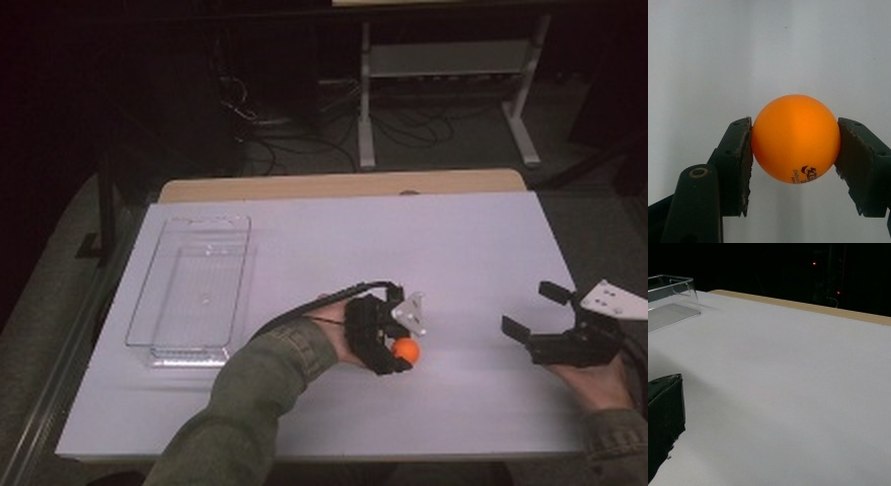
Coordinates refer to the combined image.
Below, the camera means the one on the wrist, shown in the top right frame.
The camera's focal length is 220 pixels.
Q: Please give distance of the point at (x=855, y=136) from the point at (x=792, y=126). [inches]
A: about 0.9 inches
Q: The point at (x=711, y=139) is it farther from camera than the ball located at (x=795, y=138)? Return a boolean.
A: true
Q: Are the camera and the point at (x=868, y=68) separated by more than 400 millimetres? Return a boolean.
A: false
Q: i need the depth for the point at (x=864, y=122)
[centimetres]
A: about 16.3 centimetres
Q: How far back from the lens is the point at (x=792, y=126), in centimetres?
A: about 7.6 centimetres
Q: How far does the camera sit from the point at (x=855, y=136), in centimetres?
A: about 7.8 centimetres
